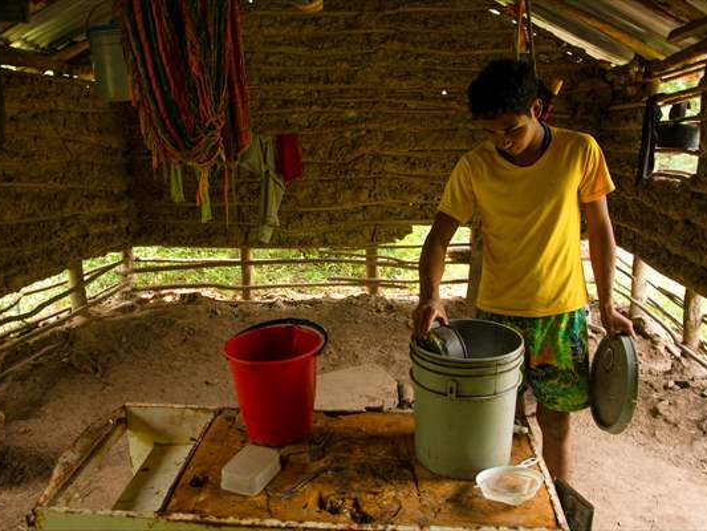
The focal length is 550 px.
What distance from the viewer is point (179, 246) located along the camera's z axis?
17.1ft

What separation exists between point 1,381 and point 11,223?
3.80ft

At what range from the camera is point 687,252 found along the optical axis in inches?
129

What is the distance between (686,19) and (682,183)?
0.96 meters

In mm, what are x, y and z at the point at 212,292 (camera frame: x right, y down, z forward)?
(-1546, 299, 5998)

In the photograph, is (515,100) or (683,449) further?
(683,449)

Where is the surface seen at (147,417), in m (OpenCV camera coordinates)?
(-0.70, 0.51, 1.84)

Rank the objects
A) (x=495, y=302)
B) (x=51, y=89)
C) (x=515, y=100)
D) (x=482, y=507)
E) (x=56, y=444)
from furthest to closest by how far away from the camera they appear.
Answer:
(x=51, y=89)
(x=56, y=444)
(x=495, y=302)
(x=515, y=100)
(x=482, y=507)

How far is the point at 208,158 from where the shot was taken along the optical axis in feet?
7.47

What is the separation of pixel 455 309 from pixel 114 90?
348 cm

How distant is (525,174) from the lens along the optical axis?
5.82 ft

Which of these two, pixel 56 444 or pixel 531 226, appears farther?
pixel 56 444

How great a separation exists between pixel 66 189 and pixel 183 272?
3.20 metres

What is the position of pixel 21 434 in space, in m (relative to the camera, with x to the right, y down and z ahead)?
(-2.08, 1.06, 3.39)

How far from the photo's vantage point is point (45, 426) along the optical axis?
350cm

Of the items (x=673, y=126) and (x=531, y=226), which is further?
(x=673, y=126)

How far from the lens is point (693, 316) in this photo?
4.06 metres

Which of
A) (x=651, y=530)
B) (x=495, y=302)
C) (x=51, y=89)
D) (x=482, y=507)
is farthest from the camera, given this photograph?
(x=51, y=89)

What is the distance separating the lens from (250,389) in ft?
4.85

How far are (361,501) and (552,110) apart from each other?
4.28 meters

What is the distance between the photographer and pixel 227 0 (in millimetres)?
2109

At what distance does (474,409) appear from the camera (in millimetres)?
1343

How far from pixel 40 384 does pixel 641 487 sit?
13.1 ft
